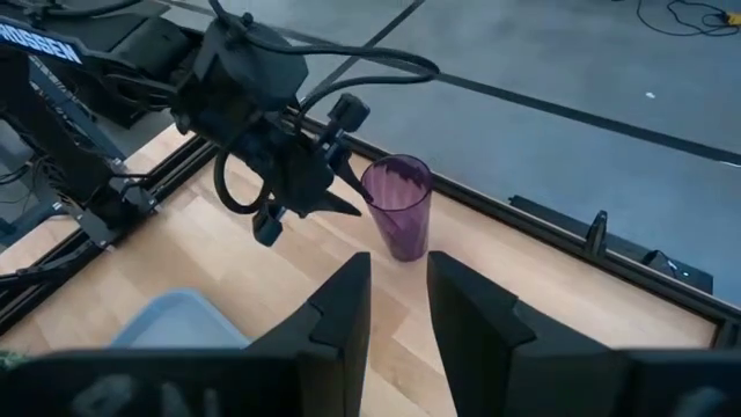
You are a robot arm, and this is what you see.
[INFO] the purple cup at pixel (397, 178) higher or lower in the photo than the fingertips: higher
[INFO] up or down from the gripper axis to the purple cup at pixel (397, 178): down
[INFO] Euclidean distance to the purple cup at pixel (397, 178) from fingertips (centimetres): 41.5
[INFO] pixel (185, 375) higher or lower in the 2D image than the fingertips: lower
